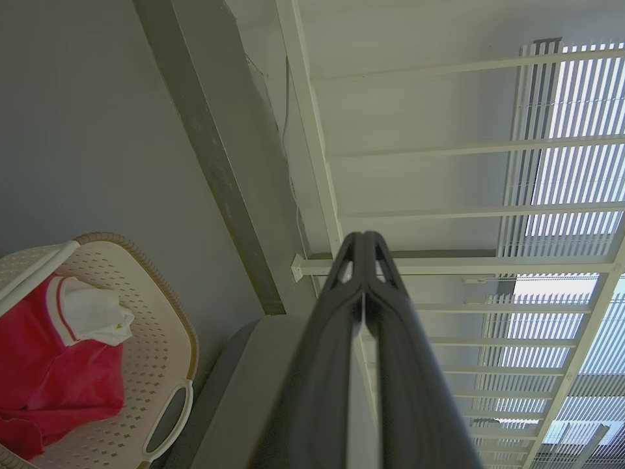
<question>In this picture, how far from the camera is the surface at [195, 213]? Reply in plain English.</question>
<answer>72.9 cm from the camera.</answer>
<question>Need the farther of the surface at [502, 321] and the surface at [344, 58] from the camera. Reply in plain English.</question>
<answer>The surface at [502, 321] sits farther back.</answer>
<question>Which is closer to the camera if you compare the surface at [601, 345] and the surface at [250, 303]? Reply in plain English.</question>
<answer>The surface at [250, 303] is nearer the lens.</answer>
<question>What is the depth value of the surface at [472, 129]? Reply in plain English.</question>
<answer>Approximately 89.9 cm.</answer>
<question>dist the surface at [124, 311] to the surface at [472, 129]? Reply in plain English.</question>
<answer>approx 95.7 cm</answer>
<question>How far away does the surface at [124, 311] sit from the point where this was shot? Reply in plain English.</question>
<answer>44.7 cm, roughly.</answer>
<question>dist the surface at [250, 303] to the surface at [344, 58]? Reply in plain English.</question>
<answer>~73.6 cm</answer>
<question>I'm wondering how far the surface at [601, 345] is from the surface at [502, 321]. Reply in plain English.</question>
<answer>They're about 50.4 cm apart.</answer>
